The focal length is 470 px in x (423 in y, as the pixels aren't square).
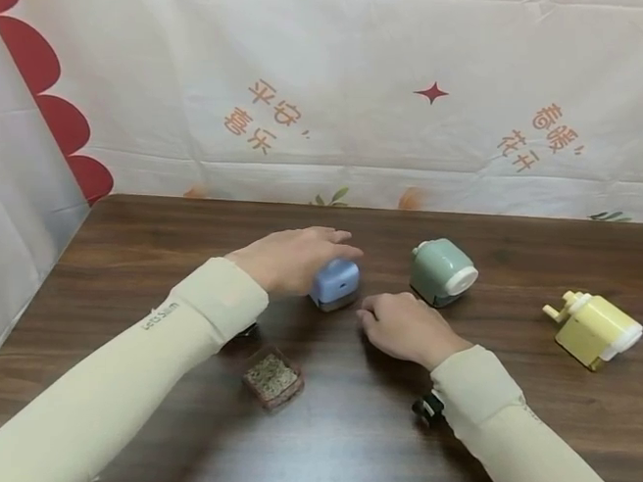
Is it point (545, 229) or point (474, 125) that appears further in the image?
point (545, 229)

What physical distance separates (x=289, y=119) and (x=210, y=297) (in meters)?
0.328

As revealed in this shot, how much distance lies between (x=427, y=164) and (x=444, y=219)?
110 millimetres

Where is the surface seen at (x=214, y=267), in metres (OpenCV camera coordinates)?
(-0.093, 0.026, 0.418)

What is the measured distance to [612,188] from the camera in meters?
0.670

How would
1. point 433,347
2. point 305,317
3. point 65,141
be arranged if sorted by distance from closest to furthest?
point 433,347, point 305,317, point 65,141

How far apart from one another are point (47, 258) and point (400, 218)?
0.502m

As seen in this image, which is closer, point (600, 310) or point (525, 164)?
point (600, 310)

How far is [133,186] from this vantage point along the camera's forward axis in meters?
0.748

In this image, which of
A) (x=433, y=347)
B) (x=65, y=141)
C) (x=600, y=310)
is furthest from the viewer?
(x=65, y=141)

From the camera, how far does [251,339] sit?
23.61 inches

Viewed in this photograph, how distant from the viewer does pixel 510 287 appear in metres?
0.630

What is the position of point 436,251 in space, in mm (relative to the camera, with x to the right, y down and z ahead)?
(144, 15, 577)

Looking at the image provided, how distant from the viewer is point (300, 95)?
23.49 inches

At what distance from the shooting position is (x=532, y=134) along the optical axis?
0.615 m

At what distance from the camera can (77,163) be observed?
2.334 feet

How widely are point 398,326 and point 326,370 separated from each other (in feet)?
0.433

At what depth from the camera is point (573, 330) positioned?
1.743 ft

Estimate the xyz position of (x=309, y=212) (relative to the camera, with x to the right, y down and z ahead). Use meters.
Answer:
(-0.018, -0.050, 0.736)

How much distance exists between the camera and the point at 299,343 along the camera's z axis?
581 millimetres

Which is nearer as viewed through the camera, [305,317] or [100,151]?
[305,317]

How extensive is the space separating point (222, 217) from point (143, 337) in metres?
0.389

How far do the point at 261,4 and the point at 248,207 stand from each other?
0.334m
